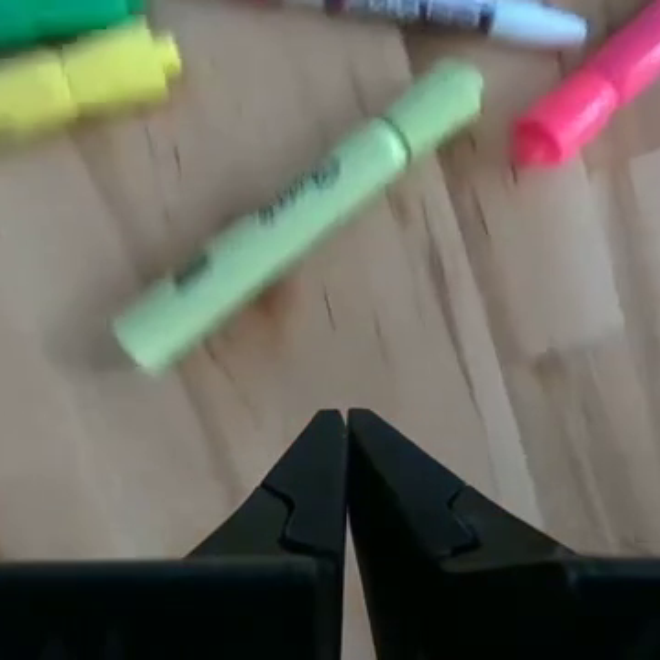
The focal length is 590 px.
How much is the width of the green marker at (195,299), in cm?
1.6 centimetres

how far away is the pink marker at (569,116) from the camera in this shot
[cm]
17.0 centimetres

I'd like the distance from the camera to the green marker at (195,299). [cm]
16.2 centimetres

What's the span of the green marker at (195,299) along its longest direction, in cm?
12.7 centimetres

